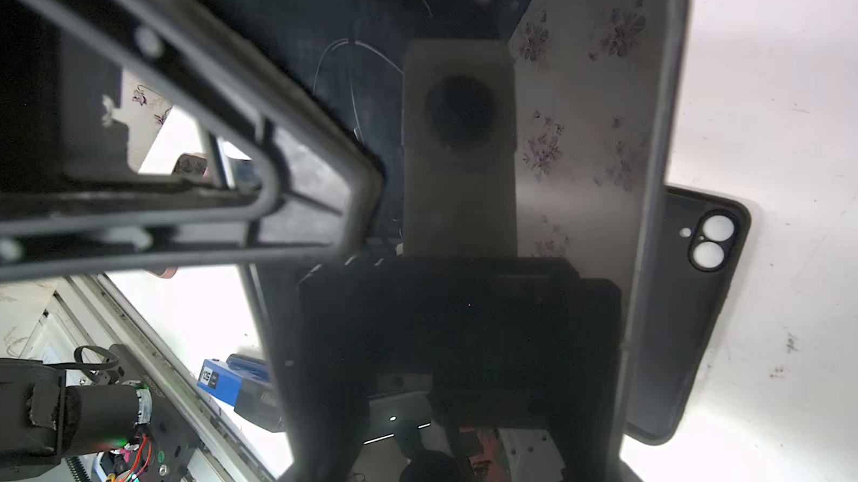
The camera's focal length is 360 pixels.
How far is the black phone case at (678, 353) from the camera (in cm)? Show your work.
Physical size ~ 15.0 cm
Opposite edges: (660, 443), (711, 195)
Size in the image = sqrt((711 - 660)**2 + (443 - 195)**2) = 253 px
Distance from the camera = focal length * physical size / size in the image = 360 * 15.0 / 253 = 21.3 cm
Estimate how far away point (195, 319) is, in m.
0.410
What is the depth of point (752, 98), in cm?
24.4
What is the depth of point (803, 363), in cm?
20.3
